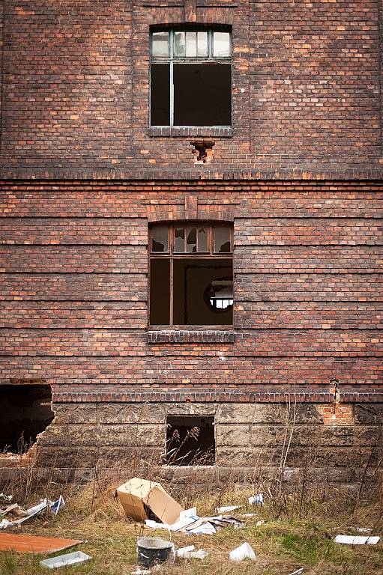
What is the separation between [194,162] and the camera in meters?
10.8

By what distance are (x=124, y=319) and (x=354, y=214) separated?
12.9 ft

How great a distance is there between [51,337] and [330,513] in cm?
477

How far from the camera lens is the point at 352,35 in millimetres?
10938

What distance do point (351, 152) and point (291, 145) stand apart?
96 centimetres

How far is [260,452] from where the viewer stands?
33.5 feet

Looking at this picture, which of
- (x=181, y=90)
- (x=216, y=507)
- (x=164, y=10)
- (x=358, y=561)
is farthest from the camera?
(x=181, y=90)

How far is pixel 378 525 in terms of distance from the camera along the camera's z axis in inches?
323

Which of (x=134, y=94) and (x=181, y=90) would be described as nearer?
(x=134, y=94)

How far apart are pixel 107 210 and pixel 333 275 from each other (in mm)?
3643

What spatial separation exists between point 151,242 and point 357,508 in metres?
4.91

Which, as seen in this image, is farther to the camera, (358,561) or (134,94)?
(134,94)

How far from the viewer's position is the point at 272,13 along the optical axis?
11.0m

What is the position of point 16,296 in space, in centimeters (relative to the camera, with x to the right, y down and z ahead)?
(-269, 13, 1049)

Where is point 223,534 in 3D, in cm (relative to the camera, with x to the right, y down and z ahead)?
(37, 286, 790)

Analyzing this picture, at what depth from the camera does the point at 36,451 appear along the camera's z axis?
10.2 m

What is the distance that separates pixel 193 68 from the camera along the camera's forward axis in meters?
11.6

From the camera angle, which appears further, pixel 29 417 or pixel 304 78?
pixel 29 417

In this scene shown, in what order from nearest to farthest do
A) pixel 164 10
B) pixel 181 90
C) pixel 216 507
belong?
pixel 216 507, pixel 164 10, pixel 181 90

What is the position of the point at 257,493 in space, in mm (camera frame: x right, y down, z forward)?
(930, 2911, 9633)

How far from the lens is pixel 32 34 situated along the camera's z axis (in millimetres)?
10898

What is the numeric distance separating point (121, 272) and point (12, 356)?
209 centimetres

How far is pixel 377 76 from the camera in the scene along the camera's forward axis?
10859 mm
